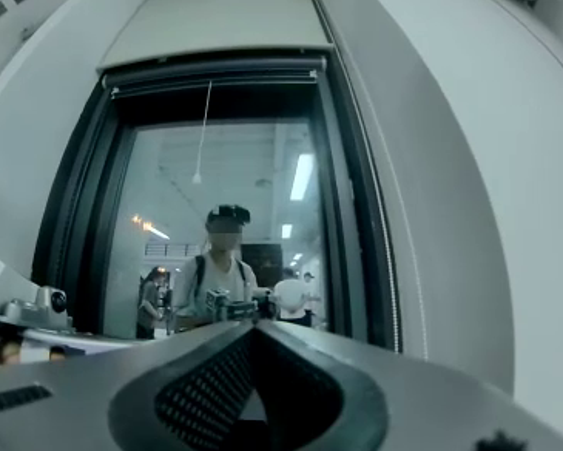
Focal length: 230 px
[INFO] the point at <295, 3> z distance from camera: 643 mm
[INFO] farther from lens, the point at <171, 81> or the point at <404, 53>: the point at <171, 81>
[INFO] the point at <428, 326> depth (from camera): 310 mm
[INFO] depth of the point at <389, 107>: 389 mm
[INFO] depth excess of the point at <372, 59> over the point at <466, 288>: 179 mm
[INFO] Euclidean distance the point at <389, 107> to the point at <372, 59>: 134 mm
